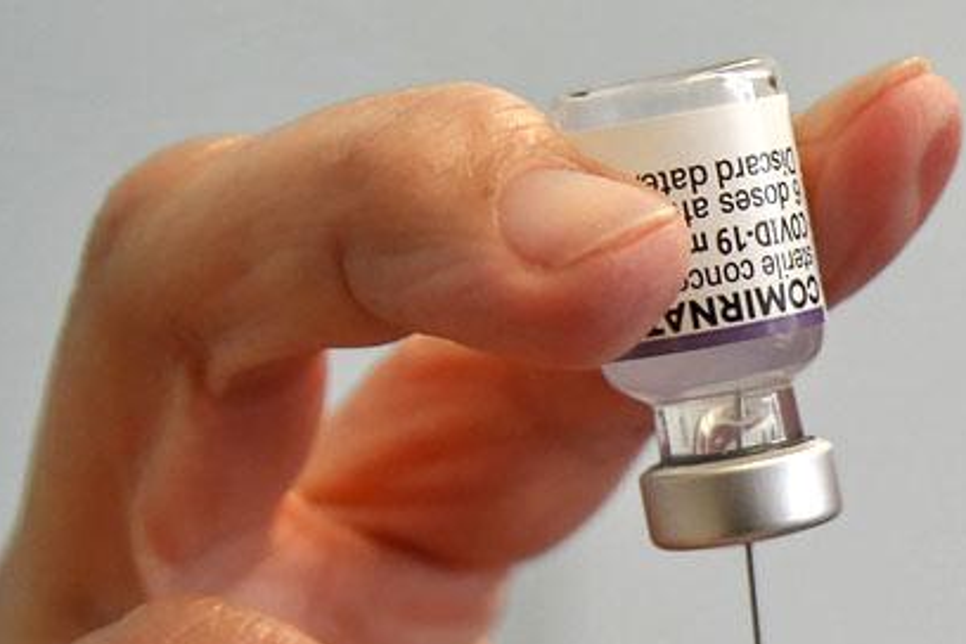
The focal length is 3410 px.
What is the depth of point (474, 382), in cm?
28.2
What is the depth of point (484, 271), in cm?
21.9
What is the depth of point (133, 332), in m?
0.246
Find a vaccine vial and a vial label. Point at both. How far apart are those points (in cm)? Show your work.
Vaccine vial: pixel (723, 301), depth ≈ 22.8 cm
Vial label: pixel (725, 219), depth ≈ 22.8 cm
Offset across the image ≈ 0.5 cm
Depth offset = 22.8 - 22.8 = 0.0 cm
Distance = √(offset across the image² + depth offset²) = √(0.5² + 0.0²) = 0.5 cm
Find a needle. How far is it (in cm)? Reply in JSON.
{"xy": [754, 609], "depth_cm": 24.3}
